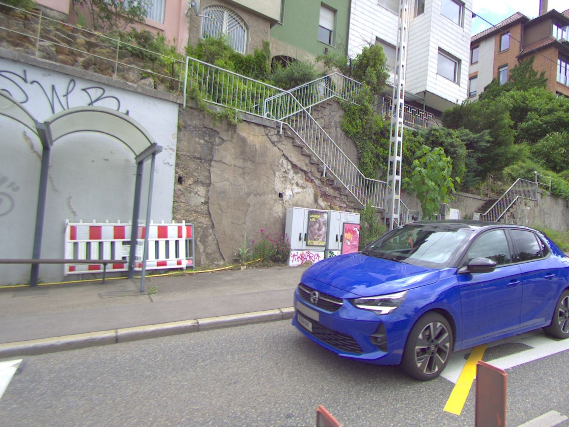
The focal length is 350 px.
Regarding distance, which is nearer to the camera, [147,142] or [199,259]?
[147,142]

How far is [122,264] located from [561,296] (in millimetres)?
7314

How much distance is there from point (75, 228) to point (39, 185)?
96 centimetres

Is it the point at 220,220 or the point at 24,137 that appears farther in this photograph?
the point at 220,220

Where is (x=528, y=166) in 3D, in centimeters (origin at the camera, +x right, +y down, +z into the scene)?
(1401, -259, 1928)

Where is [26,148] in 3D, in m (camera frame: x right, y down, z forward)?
(-4.56, -1.11, 6.51)

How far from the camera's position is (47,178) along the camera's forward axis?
21.7 feet

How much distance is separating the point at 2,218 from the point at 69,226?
3.17 feet

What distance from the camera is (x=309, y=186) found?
32.3ft

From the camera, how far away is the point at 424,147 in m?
11.9

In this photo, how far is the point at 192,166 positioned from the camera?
26.2ft

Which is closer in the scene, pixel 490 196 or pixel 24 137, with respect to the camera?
pixel 24 137

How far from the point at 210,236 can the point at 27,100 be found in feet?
13.4

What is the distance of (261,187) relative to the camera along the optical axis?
8.97 m

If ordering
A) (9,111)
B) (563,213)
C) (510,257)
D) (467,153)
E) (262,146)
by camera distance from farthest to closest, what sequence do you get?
1. (563,213)
2. (467,153)
3. (262,146)
4. (9,111)
5. (510,257)

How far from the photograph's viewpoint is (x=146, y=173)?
5904mm

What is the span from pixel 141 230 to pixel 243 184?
2541mm

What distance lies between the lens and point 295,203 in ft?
31.2

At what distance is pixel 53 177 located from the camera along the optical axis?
22.0 feet

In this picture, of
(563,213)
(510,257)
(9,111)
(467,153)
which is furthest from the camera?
(563,213)

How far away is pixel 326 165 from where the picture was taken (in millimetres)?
10064

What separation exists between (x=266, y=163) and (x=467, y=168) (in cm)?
1056

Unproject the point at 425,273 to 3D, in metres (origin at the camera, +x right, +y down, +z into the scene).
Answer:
(1.45, 0.59, 3.51)
